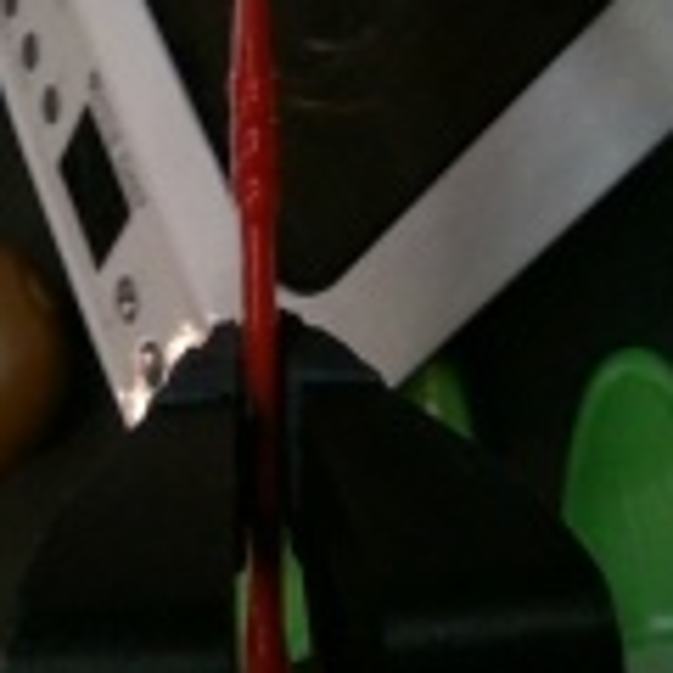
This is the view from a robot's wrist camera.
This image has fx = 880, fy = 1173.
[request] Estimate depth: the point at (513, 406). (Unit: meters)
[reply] About 0.197 m from the camera.
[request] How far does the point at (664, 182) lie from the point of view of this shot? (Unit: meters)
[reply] 0.186 m.
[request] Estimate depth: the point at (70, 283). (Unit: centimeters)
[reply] Close to 25.0 cm.
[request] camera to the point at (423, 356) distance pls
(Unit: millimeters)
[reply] It's roughly 174 mm from the lens.
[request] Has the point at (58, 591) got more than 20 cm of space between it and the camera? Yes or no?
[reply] no
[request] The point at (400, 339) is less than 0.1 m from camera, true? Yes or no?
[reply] no
